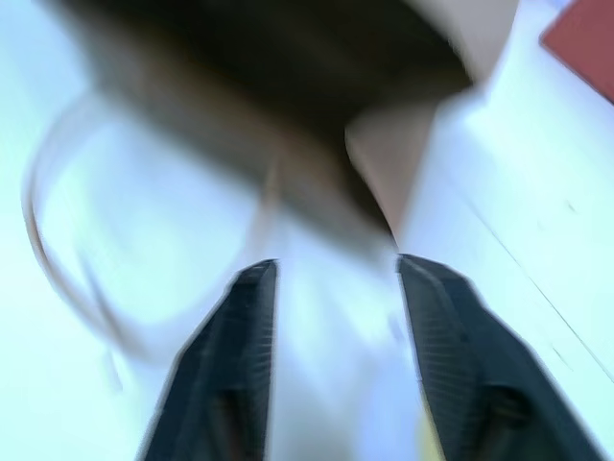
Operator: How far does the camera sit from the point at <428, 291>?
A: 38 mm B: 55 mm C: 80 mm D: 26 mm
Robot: C
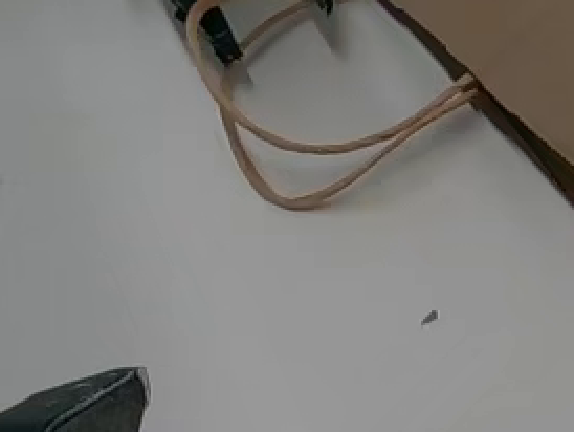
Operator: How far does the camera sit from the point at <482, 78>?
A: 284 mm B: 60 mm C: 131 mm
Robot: A
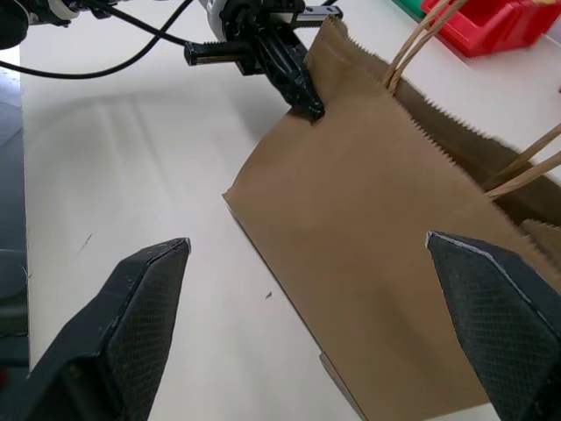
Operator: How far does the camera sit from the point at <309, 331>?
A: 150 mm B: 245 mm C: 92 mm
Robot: B
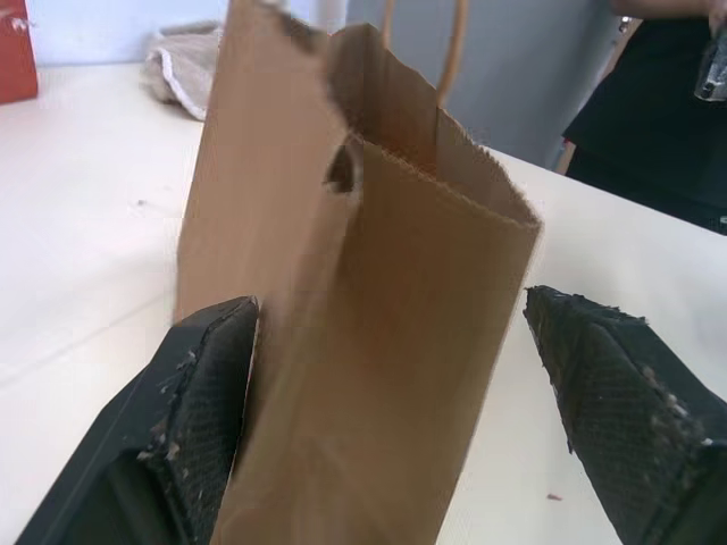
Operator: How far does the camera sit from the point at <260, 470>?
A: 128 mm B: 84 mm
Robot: B
